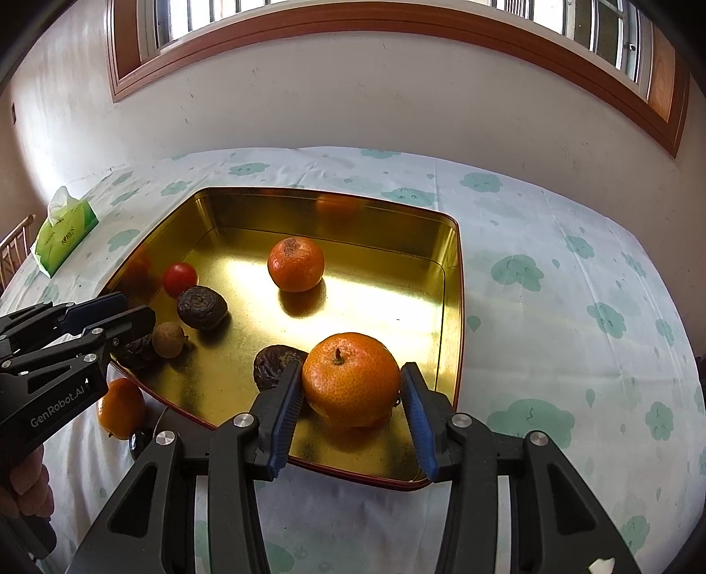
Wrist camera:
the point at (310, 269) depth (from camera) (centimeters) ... 18.2
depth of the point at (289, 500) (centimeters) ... 11.1
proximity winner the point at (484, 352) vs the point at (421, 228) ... point at (484, 352)
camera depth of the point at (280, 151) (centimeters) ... 38.5
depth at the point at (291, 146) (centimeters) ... 51.6
